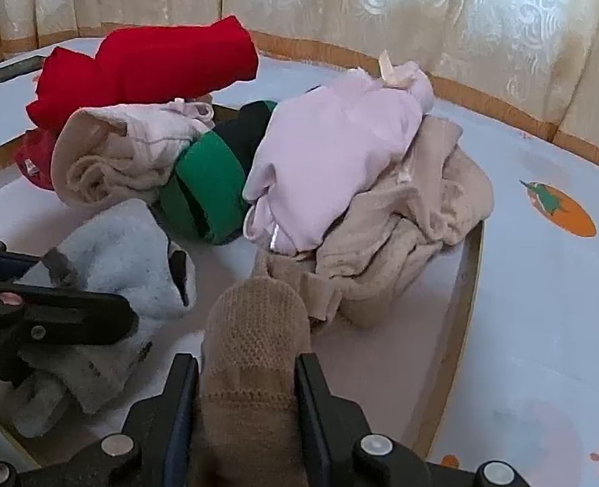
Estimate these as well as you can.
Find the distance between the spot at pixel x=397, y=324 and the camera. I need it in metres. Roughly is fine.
Approximately 0.19m
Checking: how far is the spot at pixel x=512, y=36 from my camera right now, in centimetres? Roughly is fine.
Approximately 41cm
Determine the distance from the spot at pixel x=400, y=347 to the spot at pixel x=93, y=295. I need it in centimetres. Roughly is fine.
Approximately 13cm
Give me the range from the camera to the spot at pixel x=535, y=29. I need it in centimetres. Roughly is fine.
Approximately 39cm
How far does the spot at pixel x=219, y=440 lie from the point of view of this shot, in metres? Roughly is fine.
Approximately 0.09m
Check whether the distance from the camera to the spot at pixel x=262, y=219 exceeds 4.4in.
Yes
